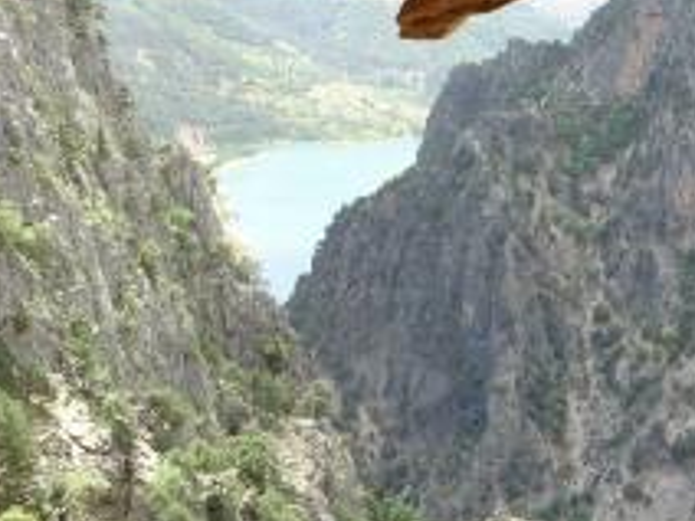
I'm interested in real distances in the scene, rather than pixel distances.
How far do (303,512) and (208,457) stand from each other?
12.4 ft

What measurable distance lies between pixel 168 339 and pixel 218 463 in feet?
20.0

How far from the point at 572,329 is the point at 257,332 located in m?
17.6

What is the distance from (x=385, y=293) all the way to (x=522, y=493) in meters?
12.9

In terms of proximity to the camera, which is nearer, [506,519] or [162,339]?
[162,339]

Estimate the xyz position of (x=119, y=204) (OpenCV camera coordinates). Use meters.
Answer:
(-4.77, -1.17, 36.22)

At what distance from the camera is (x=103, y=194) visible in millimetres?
35403

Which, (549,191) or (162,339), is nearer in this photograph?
(162,339)

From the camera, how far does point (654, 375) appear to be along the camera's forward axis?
170ft

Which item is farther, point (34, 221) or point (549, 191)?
point (549, 191)

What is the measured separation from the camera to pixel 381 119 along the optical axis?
199 feet

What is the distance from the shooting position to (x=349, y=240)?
65.8 m

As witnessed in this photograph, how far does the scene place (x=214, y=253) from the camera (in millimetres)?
40852

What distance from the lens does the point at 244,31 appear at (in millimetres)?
56951

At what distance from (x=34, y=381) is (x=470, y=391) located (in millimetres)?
35725

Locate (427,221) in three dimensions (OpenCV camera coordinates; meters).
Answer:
(2.98, -1.45, 61.71)

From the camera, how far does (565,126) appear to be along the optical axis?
59639mm

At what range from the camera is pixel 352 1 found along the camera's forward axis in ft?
204

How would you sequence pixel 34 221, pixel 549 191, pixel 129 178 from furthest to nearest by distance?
pixel 549 191
pixel 129 178
pixel 34 221

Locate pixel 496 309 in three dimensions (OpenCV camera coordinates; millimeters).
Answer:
(5193, 1713, 57848)

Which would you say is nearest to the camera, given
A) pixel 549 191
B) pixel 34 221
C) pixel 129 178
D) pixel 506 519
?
pixel 34 221

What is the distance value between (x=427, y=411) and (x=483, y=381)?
278cm

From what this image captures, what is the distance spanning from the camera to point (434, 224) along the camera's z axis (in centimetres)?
6136
